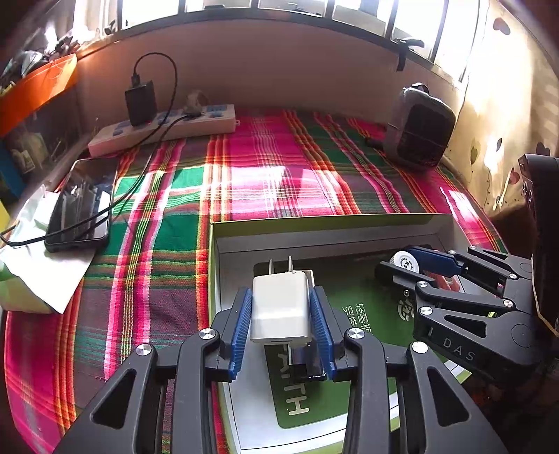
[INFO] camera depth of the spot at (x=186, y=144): 263 millimeters
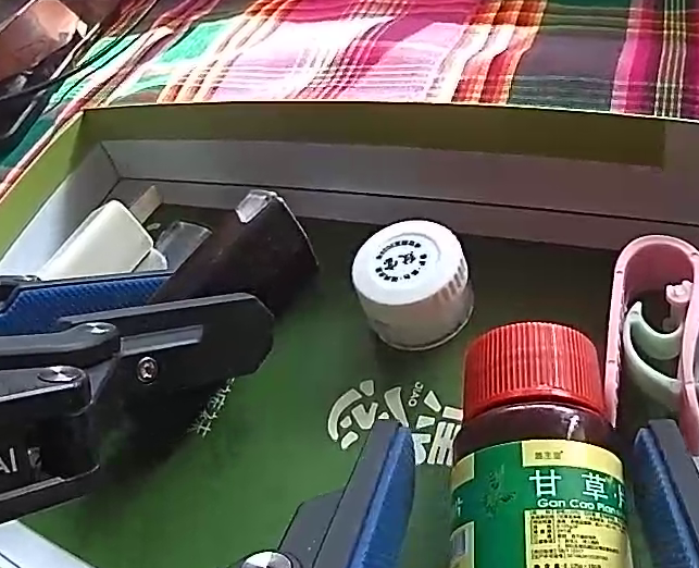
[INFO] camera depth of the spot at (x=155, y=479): 162 millimeters
